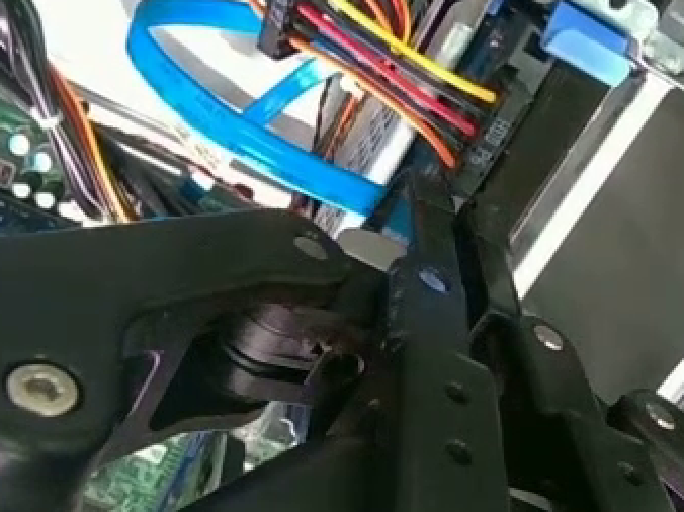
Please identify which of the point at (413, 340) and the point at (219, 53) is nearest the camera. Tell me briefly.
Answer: The point at (413, 340) is nearer.
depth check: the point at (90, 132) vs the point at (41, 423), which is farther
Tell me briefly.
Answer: The point at (90, 132), I'd say.
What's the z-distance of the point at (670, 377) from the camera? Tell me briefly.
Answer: Maybe 17.5 cm.
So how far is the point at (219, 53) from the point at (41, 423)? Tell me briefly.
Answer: I get 26.3 cm.
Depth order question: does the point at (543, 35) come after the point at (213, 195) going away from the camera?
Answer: no
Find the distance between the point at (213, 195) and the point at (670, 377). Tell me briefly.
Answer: Around 17.0 cm, point to point.
